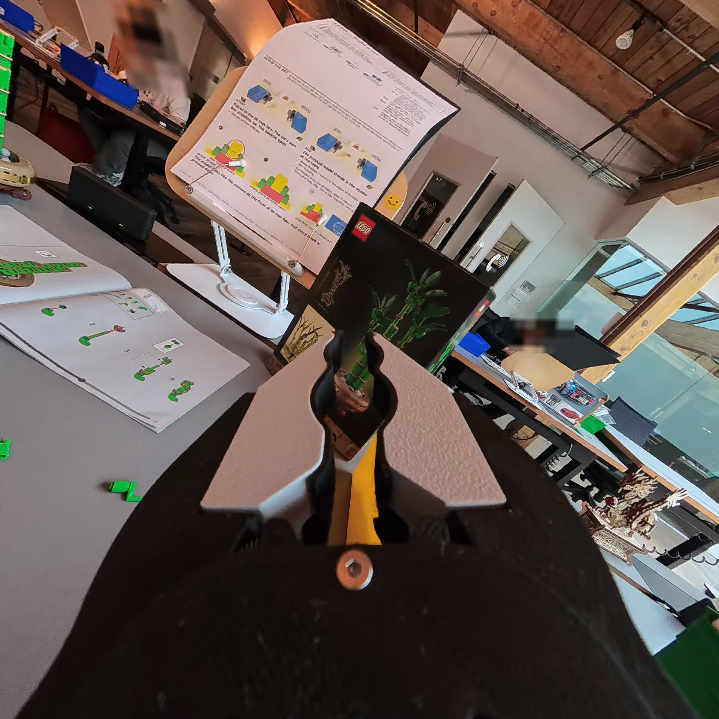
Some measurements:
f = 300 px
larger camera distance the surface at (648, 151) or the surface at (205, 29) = the surface at (205, 29)
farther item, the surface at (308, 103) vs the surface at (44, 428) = the surface at (308, 103)
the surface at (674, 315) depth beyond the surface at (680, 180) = 75 centimetres
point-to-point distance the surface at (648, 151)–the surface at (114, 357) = 538 centimetres
